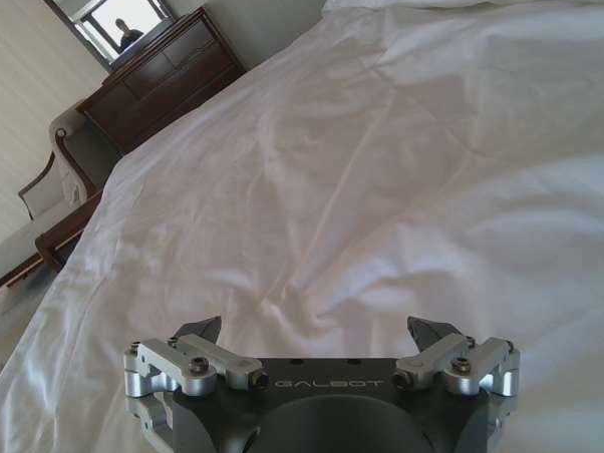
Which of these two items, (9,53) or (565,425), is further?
(9,53)

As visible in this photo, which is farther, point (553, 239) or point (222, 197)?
point (222, 197)

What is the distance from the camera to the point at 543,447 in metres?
0.221

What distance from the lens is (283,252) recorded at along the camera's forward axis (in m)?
0.514

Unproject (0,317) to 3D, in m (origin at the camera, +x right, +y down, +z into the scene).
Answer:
(-2.649, 0.799, 3.375)

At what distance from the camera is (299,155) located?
660mm

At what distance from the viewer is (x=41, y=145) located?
336.3cm

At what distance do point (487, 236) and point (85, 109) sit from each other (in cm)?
315.2

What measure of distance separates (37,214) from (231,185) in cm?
360.9

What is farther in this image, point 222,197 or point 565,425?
point 222,197

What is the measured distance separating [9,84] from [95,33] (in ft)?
2.742

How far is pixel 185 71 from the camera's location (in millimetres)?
2817

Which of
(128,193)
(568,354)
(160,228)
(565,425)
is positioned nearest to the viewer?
(565,425)

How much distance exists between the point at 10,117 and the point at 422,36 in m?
3.685

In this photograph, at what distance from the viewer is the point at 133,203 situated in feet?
3.303

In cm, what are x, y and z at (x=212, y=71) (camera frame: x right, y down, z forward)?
(-64.9, -112.1, 284.7)

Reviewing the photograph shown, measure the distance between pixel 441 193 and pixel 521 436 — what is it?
8.74 inches

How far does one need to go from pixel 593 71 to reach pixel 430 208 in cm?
23.6

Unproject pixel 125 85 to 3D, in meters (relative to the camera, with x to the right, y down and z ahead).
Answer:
(-1.257, -1.007, 2.795)

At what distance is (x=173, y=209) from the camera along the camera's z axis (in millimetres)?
828

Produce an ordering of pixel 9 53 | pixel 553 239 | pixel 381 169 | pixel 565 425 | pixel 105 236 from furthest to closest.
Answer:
1. pixel 9 53
2. pixel 105 236
3. pixel 381 169
4. pixel 553 239
5. pixel 565 425

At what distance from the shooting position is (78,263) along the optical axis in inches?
39.22

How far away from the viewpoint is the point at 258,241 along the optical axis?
0.558 meters
